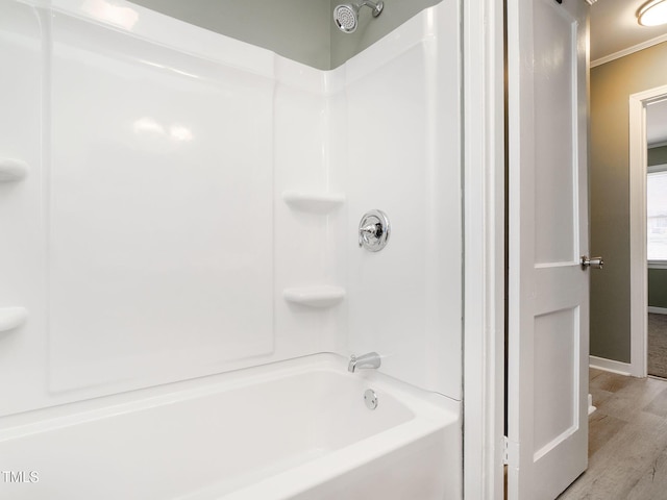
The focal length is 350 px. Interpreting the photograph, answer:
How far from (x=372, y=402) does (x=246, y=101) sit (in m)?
1.42

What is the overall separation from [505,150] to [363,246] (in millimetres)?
700

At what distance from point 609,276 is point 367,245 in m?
2.40

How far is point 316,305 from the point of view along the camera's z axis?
69.0 inches

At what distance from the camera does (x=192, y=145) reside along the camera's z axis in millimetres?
1456

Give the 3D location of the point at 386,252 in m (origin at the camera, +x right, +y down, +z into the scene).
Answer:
(0.23, 0.01, 1.53)

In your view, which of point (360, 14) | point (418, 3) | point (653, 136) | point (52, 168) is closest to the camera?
point (52, 168)

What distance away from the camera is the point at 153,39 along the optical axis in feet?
4.47

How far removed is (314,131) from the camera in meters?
1.82

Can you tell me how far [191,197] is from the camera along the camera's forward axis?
4.78 ft

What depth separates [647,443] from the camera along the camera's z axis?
1852 mm

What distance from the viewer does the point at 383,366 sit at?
4.99 ft

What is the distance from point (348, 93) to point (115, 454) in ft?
5.84

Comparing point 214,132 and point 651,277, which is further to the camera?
point 651,277

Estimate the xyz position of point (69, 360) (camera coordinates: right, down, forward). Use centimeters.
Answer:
(-91, 38, 122)

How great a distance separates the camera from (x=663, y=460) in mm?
1696

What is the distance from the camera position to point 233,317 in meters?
1.55

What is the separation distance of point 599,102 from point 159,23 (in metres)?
3.20

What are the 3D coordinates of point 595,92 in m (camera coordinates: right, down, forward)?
(2.13, -1.29, 2.87)

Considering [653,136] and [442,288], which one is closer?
[442,288]

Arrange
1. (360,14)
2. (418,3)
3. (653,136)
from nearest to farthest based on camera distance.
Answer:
(418,3) < (360,14) < (653,136)

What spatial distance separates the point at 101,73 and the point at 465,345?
5.32 feet

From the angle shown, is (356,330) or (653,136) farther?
(653,136)
